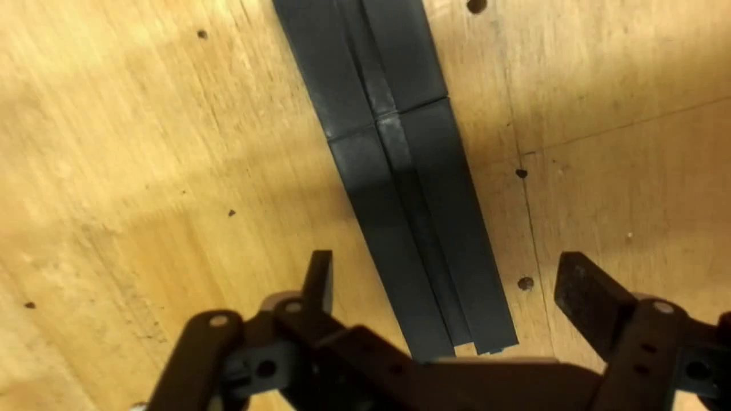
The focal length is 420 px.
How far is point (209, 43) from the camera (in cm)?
20.7
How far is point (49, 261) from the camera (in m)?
0.249
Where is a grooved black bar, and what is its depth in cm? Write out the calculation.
Pixel: (430, 126)
Edges: (437, 234), (483, 220)
Span in the image = √((483 - 437)² + (234 - 220)²) = 48 px
Physical span ≈ 2.6 cm
Distance = focal length · physical span / span in the image = 420 · 2.6 / 48 = 22.8 cm
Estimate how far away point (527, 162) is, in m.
0.228
